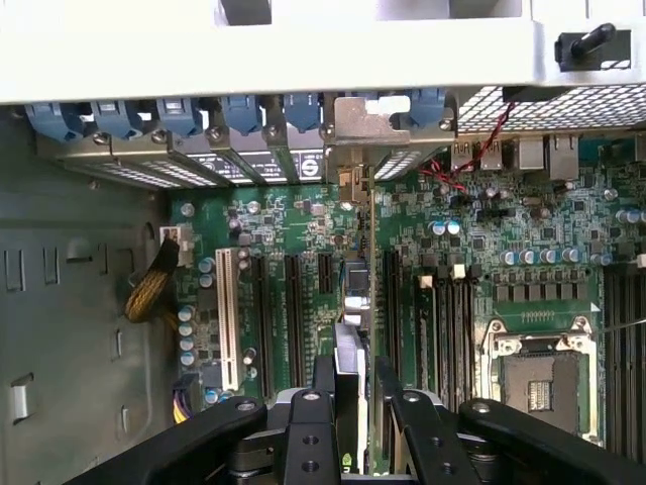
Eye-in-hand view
Which of these two is further from the camera: point column 192, row 166, the CPU socket at column 539, row 378?
The CPU socket at column 539, row 378.
Which of these two is further from the camera: the green motherboard at column 504, row 253, the gpu at column 353, row 294?
The green motherboard.
Which of these two is further from the camera: point column 546, row 251, point column 571, row 63?
Point column 546, row 251.
Which of these two is further from the camera: point column 537, row 456, point column 31, row 131?
Point column 31, row 131.
Which of these two is further from the camera: point column 364, row 62, point column 617, row 346?
Point column 617, row 346.
I'd like to know the distance between the CPU socket at column 539, row 378 and the green motherboard at column 504, row 253. Answer in cm. Round it.
8 centimeters.
